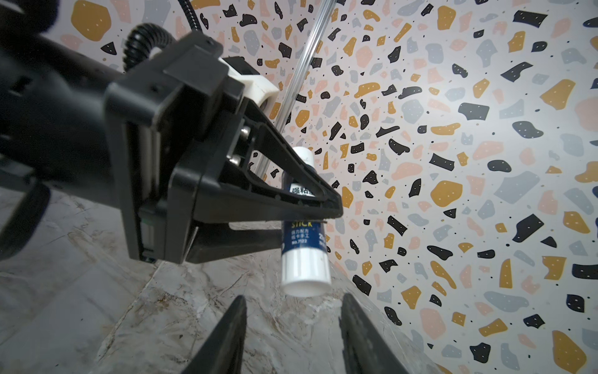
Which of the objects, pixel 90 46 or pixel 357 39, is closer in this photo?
pixel 90 46

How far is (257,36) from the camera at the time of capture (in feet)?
2.112

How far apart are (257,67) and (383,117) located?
1.400 feet

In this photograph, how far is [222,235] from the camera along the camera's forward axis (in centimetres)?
11.3

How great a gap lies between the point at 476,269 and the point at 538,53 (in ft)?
1.466

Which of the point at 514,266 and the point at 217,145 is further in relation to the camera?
the point at 514,266

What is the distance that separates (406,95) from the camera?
581 mm

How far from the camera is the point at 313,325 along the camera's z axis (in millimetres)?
410

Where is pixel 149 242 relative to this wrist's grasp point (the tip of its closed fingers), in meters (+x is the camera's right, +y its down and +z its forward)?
(-0.068, -0.025, 0.005)

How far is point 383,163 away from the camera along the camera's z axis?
60.5 cm

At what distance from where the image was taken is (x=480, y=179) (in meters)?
0.477

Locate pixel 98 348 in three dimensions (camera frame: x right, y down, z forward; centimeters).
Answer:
(-22.4, 17.7, 24.1)

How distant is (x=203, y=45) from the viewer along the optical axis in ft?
0.301

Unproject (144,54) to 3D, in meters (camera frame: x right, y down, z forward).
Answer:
(-0.076, -0.062, 0.107)

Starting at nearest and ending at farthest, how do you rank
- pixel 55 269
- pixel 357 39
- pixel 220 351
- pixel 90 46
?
pixel 220 351, pixel 55 269, pixel 90 46, pixel 357 39

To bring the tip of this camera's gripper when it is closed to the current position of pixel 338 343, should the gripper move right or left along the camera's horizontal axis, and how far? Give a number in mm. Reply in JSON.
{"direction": "right", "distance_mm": 86}

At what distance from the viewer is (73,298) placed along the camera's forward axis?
271mm

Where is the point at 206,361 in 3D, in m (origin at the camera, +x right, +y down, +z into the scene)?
(-0.025, 0.048, 0.060)

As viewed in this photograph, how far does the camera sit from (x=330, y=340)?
0.398 meters

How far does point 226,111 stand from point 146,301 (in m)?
0.338

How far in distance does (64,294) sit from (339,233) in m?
0.596

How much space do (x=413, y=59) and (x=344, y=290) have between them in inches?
24.22

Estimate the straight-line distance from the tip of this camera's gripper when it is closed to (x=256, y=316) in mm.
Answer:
329

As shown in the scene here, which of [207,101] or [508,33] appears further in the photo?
[508,33]

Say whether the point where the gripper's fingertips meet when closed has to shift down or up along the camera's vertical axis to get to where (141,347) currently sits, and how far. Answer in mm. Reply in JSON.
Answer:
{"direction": "down", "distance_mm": 138}

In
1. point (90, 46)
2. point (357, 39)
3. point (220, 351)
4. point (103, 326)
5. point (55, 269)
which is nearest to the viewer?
point (220, 351)

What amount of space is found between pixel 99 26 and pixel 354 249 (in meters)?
0.782
